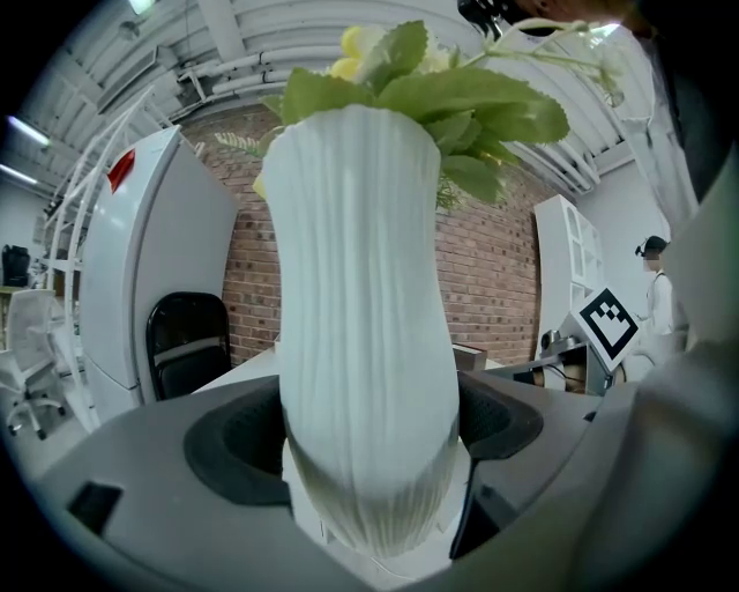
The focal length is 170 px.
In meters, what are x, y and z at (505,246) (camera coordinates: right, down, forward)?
(0.990, -0.352, 1.080)

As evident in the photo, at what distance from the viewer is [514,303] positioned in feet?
3.536

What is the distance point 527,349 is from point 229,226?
2.196 meters

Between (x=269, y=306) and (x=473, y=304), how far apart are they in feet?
4.027

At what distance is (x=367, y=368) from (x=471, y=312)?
46.12 inches

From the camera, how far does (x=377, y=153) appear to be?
52 mm

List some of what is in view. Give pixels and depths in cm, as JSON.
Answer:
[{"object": "white ribbed vase", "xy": [364, 313], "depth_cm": 5.3}]

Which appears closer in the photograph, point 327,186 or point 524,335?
point 327,186

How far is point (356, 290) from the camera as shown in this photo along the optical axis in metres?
0.053

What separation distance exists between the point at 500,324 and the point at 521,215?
94.2 cm

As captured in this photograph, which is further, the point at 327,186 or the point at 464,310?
the point at 464,310

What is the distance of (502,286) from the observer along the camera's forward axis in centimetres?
106.6

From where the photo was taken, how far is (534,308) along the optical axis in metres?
1.108

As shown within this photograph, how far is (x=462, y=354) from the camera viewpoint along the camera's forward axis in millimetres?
756

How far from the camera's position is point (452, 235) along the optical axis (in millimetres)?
1021

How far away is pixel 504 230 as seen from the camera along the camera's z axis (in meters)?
1.085

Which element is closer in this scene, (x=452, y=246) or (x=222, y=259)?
(x=222, y=259)

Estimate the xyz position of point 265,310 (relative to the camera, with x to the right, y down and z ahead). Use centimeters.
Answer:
(-58.3, 8.8, 86.9)
